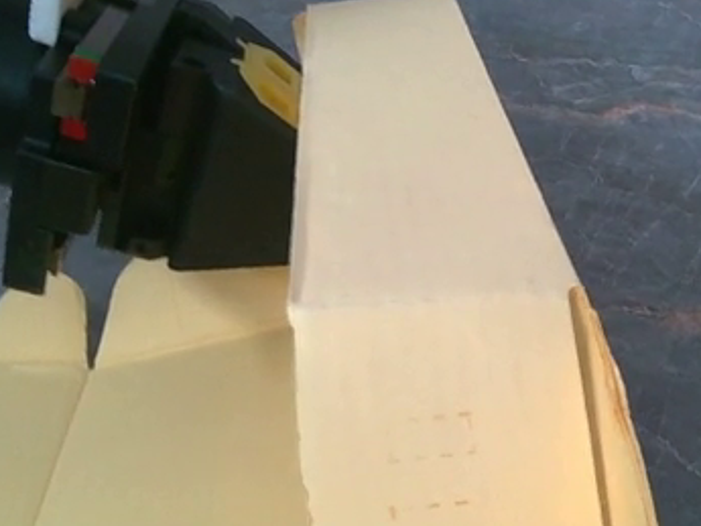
<question>Now find how far the box at pixel [415, 427] is from the point at [624, 181].</question>
<answer>236 mm</answer>
<question>the depth at the box at pixel [415, 427]?</question>
<answer>94 mm</answer>
<question>So which is further, the point at [600, 218] or the point at [328, 273]?</question>
<answer>the point at [600, 218]</answer>
<question>From the camera's point of view, is the point at [153, 185] or the point at [135, 388] farther away?</question>
<answer>the point at [135, 388]</answer>
<question>So which is further, the point at [153, 82] or the point at [624, 181]?</question>
<answer>the point at [624, 181]</answer>
<question>At what distance from the camera does the point at [88, 45] appear?</question>
<answer>194 mm</answer>
